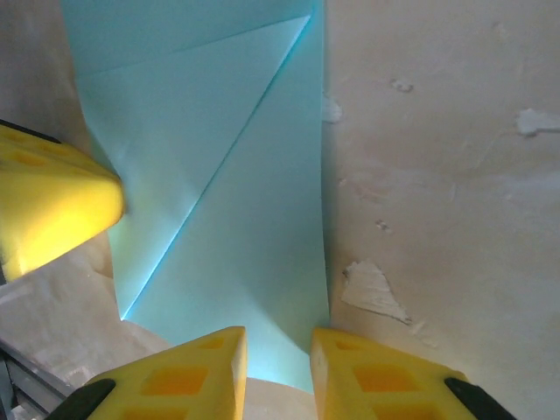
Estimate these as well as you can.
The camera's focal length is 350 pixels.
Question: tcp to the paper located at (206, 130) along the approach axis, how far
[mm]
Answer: Roughly 28 millimetres.

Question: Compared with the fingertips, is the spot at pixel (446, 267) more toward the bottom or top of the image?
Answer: Top.

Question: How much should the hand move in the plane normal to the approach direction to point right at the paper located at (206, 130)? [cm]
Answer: 2.1 centimetres to the left; 5.2 centimetres up.

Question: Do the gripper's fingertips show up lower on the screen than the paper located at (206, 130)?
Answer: Yes.

